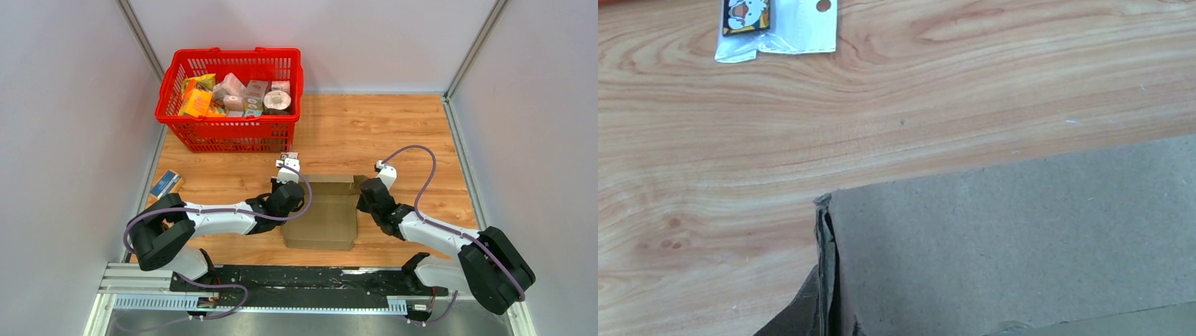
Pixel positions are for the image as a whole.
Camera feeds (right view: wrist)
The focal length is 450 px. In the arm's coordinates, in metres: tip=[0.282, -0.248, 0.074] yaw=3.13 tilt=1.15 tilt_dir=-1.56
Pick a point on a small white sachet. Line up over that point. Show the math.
Small white sachet: pixel (777, 9)
Where the gripper would land: (837, 275)
Gap right in the image ~ -0.035 m
Gap up in the image ~ 0.147 m
Image right, in the arm's axes = (cos(yaw), sin(yaw)) = (cos(3.13), sin(3.13)) = (-1.000, 0.012)
Image up, in the arm's axes = (-sin(yaw), cos(yaw)) = (-0.012, -1.000)
Move = gap right * image right + gap up * image up = -0.035 * (-1.000, 0.012) + 0.147 * (-0.012, -1.000) = (0.033, -0.147) m
Goal = tip + move = (0.282, -0.248) + (0.033, -0.147) = (0.315, -0.395) m
Length of the move = sqrt(0.033**2 + (-0.147)**2) = 0.151 m
Lined up before moving (within 0.02 m)? 0.151 >= 0.02, so no
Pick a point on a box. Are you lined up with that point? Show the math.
Box: pixel (1060, 240)
Where the gripper would land: (837, 275)
Gap right in the image ~ 0.042 m
Gap up in the image ~ -0.005 m (measured in the arm's xy plane; from this camera angle, the point appears above the landing spot)
Image right, in the arm's axes = (cos(yaw), sin(yaw)) = (cos(3.13), sin(3.13)) = (-1.000, 0.012)
Image up, in the arm's axes = (-sin(yaw), cos(yaw)) = (-0.012, -1.000)
Move = gap right * image right + gap up * image up = 0.042 * (-1.000, 0.012) + (-0.005) * (-0.012, -1.000) = (-0.042, 0.006) m
Goal = tip + move = (0.282, -0.248) + (-0.042, 0.006) = (0.240, -0.242) m
Length of the move = sqrt((-0.042)**2 + 0.006**2) = 0.042 m
Lined up (within 0.02 m)? 0.042 >= 0.02, so no
